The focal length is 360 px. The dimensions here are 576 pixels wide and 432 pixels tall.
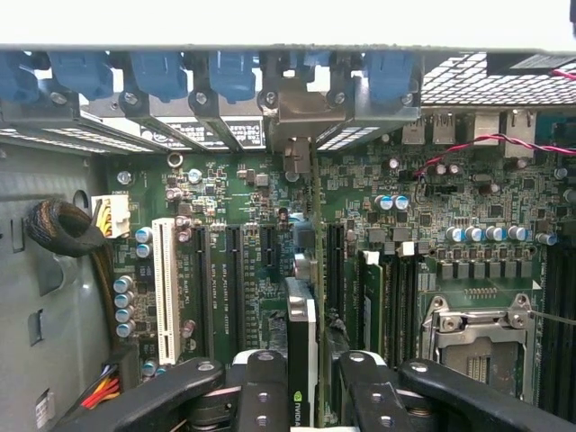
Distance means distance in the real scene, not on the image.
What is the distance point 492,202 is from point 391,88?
0.163m

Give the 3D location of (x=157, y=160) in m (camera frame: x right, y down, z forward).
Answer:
(-0.077, -0.035, 0.211)

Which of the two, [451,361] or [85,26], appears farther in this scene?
[451,361]

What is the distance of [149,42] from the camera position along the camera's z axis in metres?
0.064

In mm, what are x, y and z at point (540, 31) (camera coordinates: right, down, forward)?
(48, -36, 67)

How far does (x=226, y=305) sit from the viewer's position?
220mm

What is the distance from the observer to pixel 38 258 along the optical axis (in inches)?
6.25

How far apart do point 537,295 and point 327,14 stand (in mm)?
244

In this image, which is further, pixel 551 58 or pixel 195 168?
pixel 195 168

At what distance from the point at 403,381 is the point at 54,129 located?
0.132 meters

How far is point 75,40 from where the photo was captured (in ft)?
0.208

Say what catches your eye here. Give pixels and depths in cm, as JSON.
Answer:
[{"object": "gpu", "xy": [301, 351], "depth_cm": 13.2}, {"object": "CPU socket", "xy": [472, 328], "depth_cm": 22.5}]

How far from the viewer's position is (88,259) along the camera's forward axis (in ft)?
0.666

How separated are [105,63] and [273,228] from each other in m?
0.137

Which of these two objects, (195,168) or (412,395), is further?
(195,168)

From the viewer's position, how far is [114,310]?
213mm

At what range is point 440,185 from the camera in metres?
0.219

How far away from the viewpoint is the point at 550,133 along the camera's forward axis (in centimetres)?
21.6
